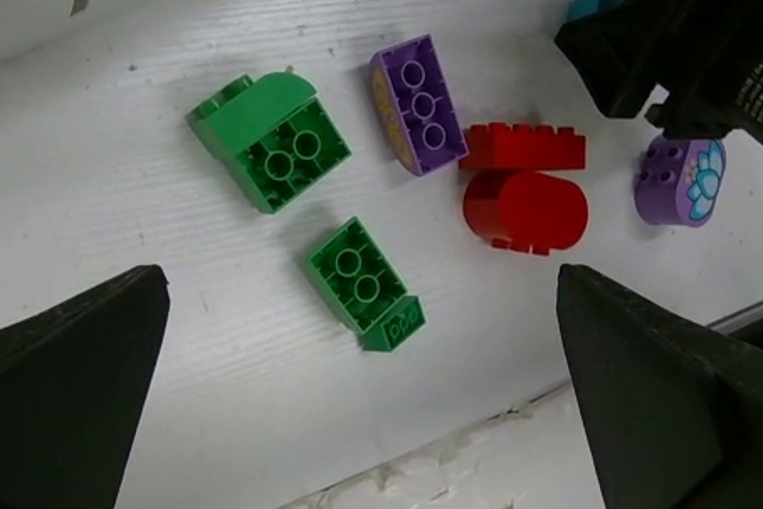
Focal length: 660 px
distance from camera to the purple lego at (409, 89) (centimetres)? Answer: about 32 centimetres
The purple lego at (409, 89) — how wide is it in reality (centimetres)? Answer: about 4 centimetres
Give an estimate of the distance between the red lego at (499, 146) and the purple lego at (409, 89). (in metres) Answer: about 0.05 metres
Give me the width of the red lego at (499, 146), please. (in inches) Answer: about 1 inch
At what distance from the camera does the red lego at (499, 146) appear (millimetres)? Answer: about 335 millimetres
